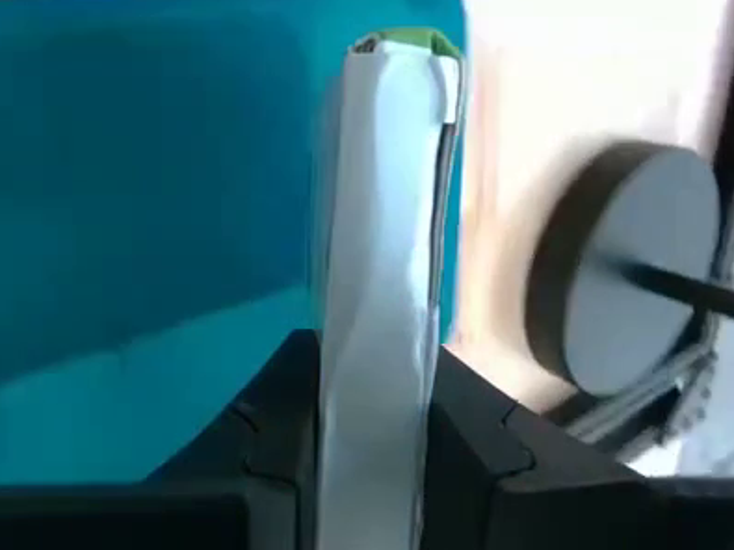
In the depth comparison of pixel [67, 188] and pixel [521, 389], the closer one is pixel [67, 188].
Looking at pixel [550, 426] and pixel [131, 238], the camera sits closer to pixel [550, 426].
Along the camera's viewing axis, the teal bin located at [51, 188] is 15.9 cm out.
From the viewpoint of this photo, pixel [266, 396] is 7.7 cm away.
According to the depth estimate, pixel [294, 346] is 9.8 cm from the camera.
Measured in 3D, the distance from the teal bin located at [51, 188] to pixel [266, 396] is 11.8 cm.
